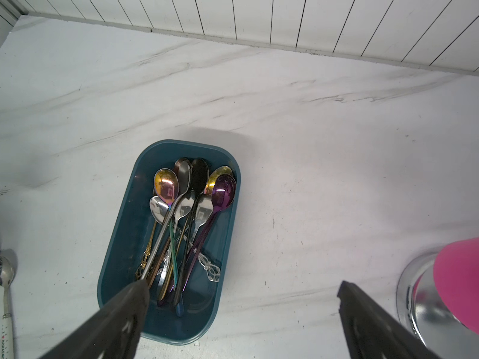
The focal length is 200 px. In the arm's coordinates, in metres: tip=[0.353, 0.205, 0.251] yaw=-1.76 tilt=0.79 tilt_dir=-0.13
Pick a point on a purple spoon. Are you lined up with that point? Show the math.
Purple spoon: pixel (225, 186)
Going straight down, the gripper lands at: (252, 265)
Gap right in the picture ≈ -0.040 m
Gap up in the picture ≈ 0.107 m
Picture right, in the arm's axes = (cos(yaw), sin(yaw)) = (cos(-1.76), sin(-1.76)) = (-0.188, -0.982)
Picture up, in the arm's axes = (-sin(yaw), cos(yaw)) = (0.982, -0.188)
Move = gap right × picture right + gap up × picture up = -0.040 × (-0.188, -0.982) + 0.107 × (0.982, -0.188) = (0.113, 0.019) m
New position = tip + move = (0.353, 0.205) + (0.113, 0.019) = (0.466, 0.224) m
Length of the move = √(0.113² + 0.019²) = 0.115 m
Lined up (within 0.02 m)? 0.115 ≥ 0.02, so no
